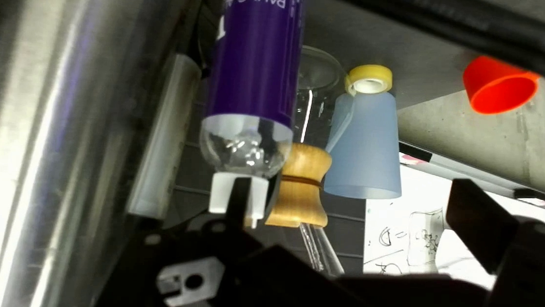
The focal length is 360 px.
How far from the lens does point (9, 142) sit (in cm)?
18.8

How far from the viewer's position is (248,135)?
167 mm

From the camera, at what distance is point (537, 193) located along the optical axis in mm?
966

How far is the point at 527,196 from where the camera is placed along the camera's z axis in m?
0.955

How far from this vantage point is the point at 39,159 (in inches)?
7.48

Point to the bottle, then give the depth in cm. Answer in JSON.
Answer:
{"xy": [253, 74], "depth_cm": 17.0}

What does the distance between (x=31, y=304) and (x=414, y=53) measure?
1.098ft

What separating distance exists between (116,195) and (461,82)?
344 mm

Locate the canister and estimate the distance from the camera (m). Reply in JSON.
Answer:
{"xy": [46, 147], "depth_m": 0.191}

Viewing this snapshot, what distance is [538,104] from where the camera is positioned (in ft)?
3.855

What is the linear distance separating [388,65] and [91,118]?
277mm

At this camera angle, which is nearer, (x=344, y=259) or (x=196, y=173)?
(x=196, y=173)

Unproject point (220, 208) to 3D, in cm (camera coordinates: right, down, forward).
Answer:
(-2.4, 2.6, 16.8)

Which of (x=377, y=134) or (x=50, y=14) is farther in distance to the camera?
(x=377, y=134)

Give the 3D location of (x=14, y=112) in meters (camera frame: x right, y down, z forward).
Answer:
(-0.133, -0.021, 0.190)

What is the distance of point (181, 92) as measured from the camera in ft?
0.754

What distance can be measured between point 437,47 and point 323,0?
11.6 centimetres

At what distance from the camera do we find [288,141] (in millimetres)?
179

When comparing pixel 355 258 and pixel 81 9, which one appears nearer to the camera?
pixel 81 9
